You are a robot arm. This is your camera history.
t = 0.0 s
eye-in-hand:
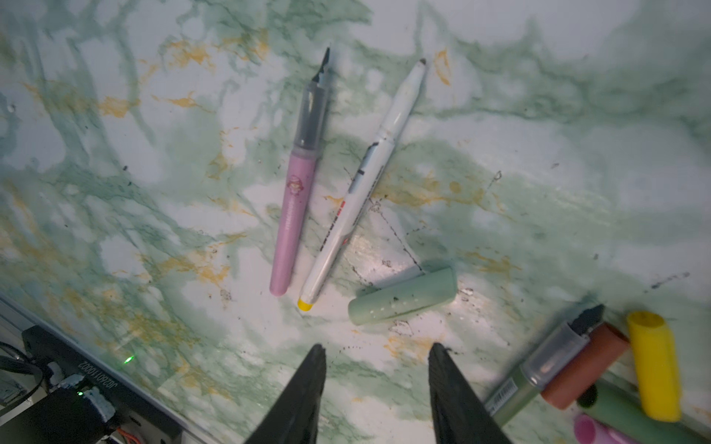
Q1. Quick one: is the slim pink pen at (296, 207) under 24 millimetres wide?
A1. Yes

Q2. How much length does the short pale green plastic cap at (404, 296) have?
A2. 59 millimetres

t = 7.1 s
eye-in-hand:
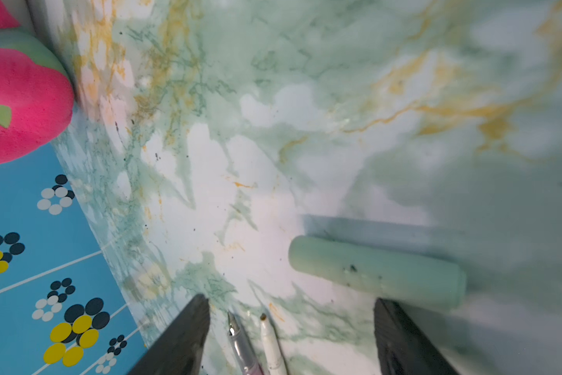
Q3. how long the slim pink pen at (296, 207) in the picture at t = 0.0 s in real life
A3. 120 millimetres

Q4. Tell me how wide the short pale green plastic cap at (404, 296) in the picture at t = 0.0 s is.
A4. 16 millimetres

